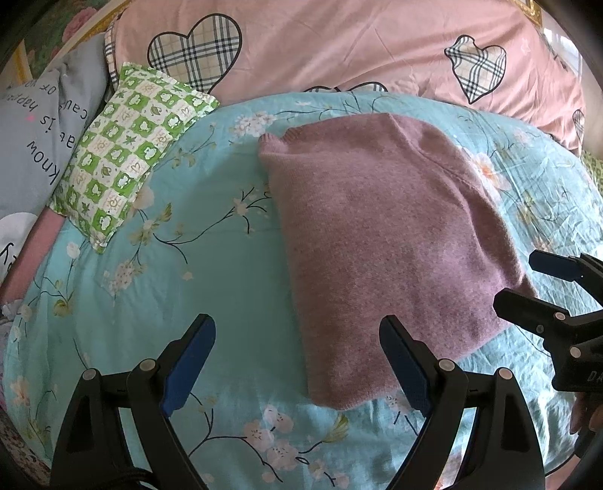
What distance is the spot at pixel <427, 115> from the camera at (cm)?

Its depth is about 32.6 cm.

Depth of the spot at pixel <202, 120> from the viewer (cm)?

Estimated at 36.6 cm.

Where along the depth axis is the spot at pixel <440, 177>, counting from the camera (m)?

Roughly 0.185 m from the viewpoint.

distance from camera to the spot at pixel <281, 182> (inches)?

Its depth is about 8.6 in.

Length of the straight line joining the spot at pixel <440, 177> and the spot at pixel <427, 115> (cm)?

25.2 cm

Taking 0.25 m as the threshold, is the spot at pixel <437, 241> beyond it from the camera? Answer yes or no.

No

